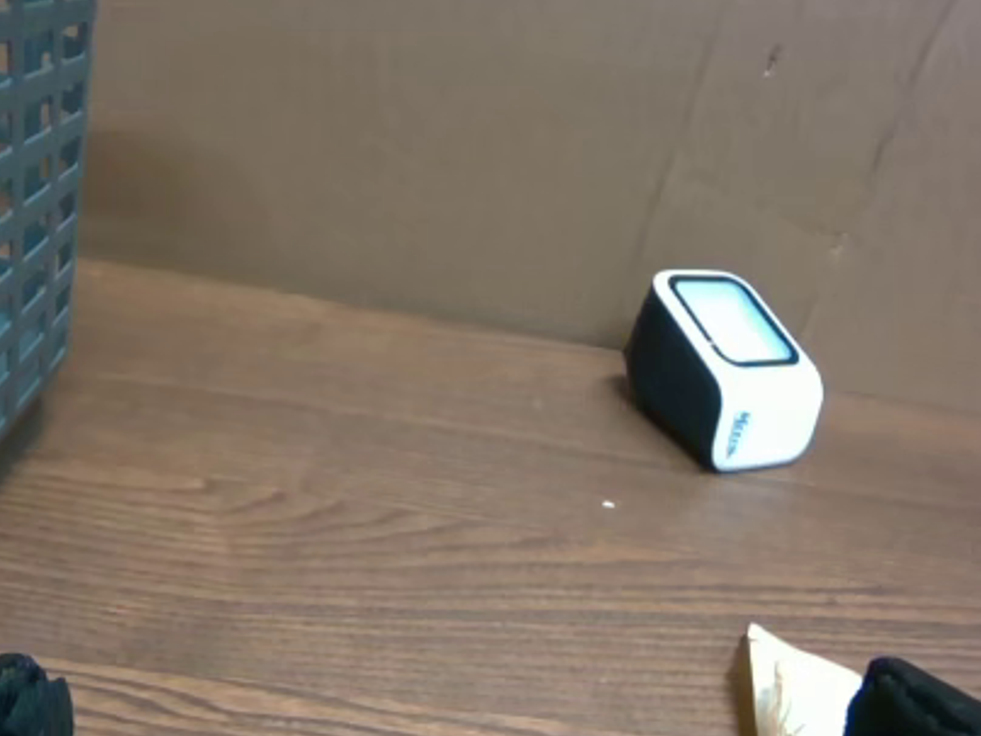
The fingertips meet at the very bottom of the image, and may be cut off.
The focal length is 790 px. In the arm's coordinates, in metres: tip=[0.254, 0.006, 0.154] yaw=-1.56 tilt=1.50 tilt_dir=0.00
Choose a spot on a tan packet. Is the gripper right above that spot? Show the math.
Tan packet: at (802, 686)
Going straight down, the gripper lands: below the picture
Gap right in the picture ≈ 0.172 m
Gap up in the picture ≈ 0.143 m
Picture right, in the arm's axes = (cos(yaw), sin(yaw)) = (cos(-1.56), sin(-1.56)) = (0.011, -1.000)
Picture up, in the arm's axes = (-sin(yaw), cos(yaw)) = (1.000, 0.011)
Move = gap right × picture right + gap up × picture up = 0.172 × (0.011, -1.000) + 0.143 × (1.000, 0.011) = (0.145, -0.170) m
New position = tip + move = (0.254, 0.006) + (0.145, -0.170) = (0.399, -0.164) m
Distance to move = √(0.145² + (-0.170)²) = 0.223 m
Lined up (within 0.02 m)? 0.223 ≥ 0.02, so no
